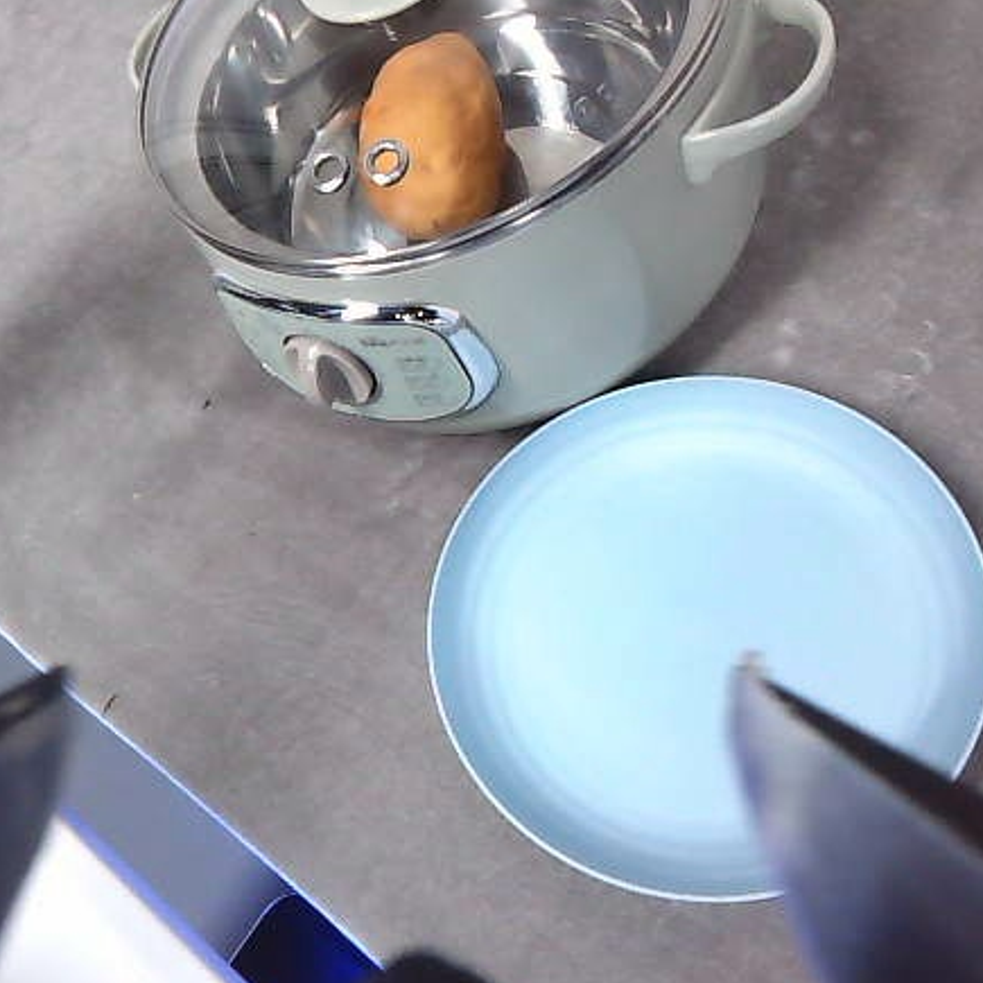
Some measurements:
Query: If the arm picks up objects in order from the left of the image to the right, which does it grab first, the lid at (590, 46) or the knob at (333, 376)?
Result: the knob
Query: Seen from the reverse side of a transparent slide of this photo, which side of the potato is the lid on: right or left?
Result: left
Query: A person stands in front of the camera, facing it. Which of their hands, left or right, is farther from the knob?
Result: left
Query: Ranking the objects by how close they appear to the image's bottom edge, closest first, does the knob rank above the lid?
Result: yes
